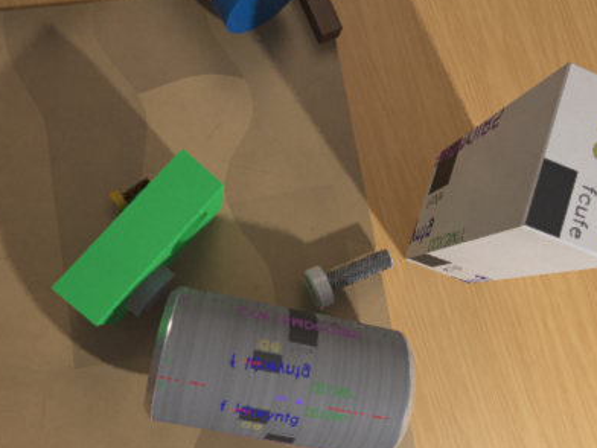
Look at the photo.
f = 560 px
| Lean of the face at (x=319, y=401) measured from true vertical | 78 degrees |
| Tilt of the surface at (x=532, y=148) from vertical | 0 degrees |
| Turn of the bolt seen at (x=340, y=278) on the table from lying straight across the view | 23 degrees |
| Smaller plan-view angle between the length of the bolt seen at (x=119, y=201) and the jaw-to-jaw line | 36 degrees |
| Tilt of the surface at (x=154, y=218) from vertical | 90 degrees |
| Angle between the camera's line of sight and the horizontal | 77 degrees |
